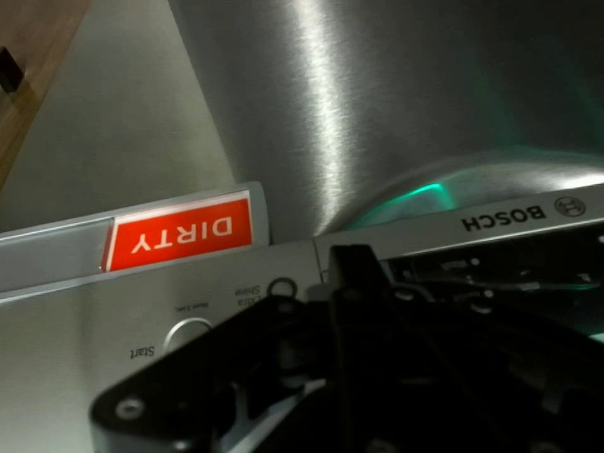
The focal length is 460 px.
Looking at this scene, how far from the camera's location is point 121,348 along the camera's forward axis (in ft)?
0.635

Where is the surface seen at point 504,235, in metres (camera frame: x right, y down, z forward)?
(0.086, 0.004, 0.204)

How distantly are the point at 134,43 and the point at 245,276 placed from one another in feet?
1.077

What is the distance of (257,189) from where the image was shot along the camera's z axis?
0.254 m

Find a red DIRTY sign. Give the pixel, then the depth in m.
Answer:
[177, 234], 0.241 m

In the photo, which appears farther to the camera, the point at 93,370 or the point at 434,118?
the point at 434,118

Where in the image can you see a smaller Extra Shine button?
(281,287)

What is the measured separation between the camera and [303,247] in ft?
0.700

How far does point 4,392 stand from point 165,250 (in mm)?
93

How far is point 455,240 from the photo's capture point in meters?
0.205

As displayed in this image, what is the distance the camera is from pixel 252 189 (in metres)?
0.255

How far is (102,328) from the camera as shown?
7.95 inches

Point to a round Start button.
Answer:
[186, 328]

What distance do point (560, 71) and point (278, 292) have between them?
24.1 centimetres

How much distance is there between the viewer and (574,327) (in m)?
0.180

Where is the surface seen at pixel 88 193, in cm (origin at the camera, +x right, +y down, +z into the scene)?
(-13.5, -2.1, 28.3)

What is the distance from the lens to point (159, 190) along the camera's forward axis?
0.904 feet

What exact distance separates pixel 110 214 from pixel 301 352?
0.177 metres

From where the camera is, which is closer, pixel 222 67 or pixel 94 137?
pixel 94 137

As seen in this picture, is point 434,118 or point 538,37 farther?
point 538,37
